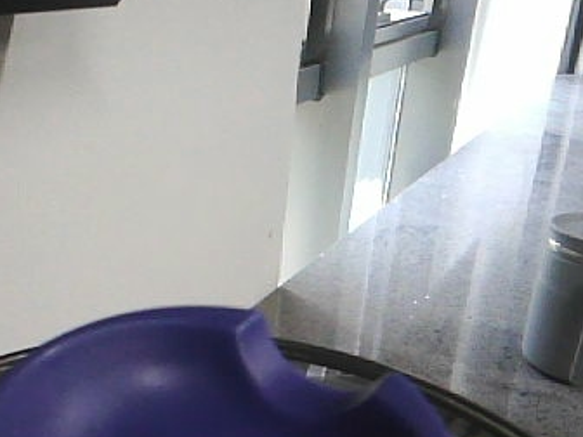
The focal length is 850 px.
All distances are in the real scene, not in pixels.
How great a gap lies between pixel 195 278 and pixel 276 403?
56.5 cm

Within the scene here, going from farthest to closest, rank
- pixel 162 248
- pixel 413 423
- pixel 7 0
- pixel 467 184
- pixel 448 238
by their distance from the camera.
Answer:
1. pixel 467 184
2. pixel 448 238
3. pixel 162 248
4. pixel 7 0
5. pixel 413 423

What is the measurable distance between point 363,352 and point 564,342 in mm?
158

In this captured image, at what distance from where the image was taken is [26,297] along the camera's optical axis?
48.4cm

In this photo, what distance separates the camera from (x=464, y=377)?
713 mm

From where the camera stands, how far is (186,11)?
0.577 meters

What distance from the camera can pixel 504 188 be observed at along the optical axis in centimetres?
122.5

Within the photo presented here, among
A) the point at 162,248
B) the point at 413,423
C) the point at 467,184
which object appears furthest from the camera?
the point at 467,184

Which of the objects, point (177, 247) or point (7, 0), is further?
point (177, 247)

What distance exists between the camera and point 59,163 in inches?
19.17

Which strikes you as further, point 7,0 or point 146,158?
point 146,158

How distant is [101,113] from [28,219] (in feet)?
0.275

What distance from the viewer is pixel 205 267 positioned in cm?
68.9

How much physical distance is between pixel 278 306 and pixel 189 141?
23.3 centimetres

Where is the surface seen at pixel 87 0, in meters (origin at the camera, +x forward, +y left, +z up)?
(0.388, 0.093, 0.099)

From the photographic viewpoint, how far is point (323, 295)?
0.829 meters

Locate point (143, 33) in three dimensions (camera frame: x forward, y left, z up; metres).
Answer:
(0.536, 0.093, 0.116)

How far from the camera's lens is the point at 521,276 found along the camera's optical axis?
0.924m

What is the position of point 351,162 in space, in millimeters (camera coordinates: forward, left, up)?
(1688, -115, 109)

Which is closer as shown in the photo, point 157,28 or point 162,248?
point 157,28

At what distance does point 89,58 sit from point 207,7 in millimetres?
135

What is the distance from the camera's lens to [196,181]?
0.641 m

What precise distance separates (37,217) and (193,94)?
176 mm
